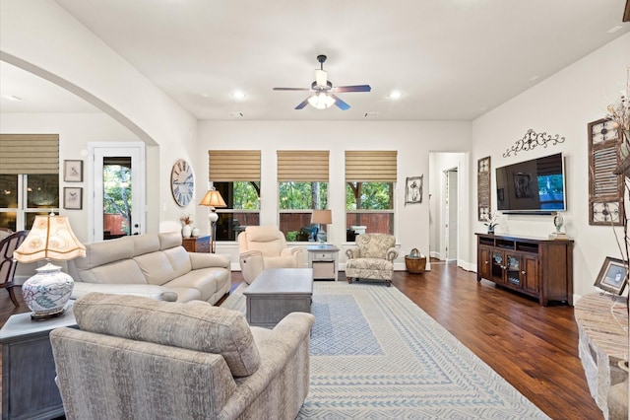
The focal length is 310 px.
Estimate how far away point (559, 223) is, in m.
4.06
